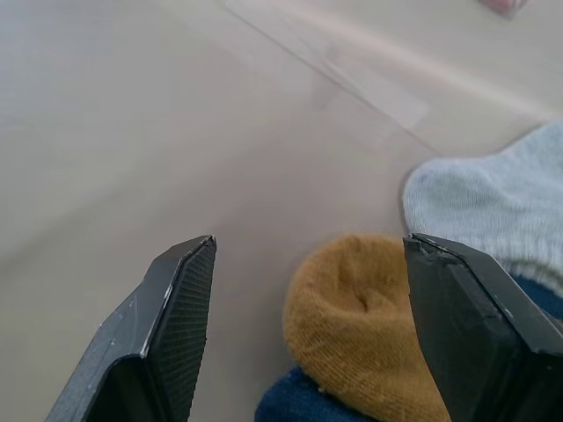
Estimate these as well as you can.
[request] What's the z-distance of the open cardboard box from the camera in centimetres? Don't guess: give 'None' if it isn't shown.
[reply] None
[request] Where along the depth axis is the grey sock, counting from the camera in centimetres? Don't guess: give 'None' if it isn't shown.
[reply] 15 centimetres
